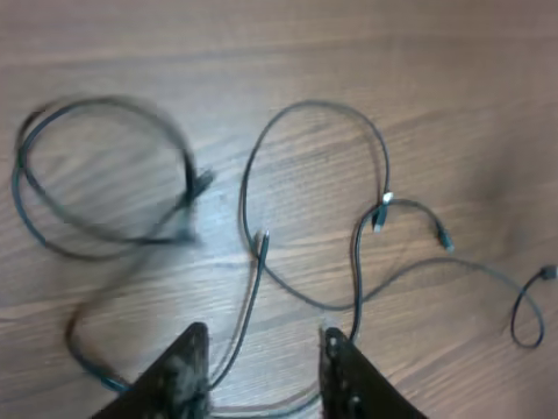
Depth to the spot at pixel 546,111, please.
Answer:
I'd estimate 535 millimeters.
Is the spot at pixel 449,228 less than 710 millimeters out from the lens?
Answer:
yes
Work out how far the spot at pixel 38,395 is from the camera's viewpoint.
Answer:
Estimated at 317 millimeters.
